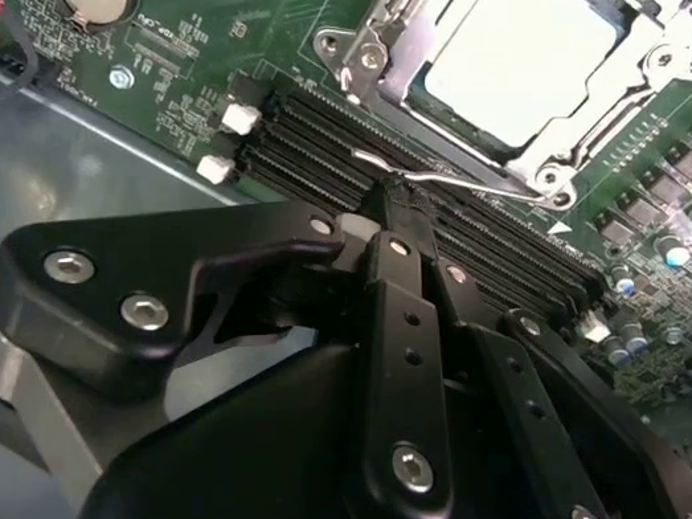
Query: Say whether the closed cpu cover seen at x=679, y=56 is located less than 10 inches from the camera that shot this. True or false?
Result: true
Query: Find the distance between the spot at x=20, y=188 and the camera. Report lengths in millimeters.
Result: about 174 millimeters
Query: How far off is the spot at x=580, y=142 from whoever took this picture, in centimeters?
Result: about 16.1 centimeters
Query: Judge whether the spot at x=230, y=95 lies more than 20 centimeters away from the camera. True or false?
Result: false
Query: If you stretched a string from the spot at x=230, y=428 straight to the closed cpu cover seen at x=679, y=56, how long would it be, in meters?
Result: about 0.155 meters
